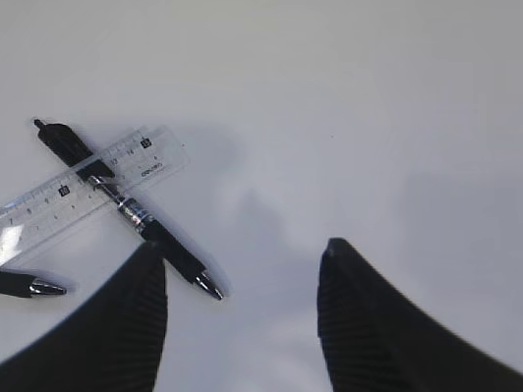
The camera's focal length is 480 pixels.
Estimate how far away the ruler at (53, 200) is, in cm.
25.9
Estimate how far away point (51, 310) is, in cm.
24.6
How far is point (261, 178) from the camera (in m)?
0.27
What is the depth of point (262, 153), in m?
0.28
